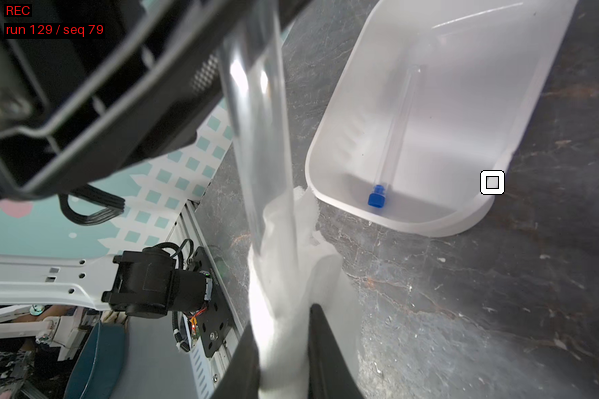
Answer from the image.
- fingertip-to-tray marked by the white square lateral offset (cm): right by 12.2
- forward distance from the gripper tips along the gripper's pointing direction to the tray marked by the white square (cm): 6.2
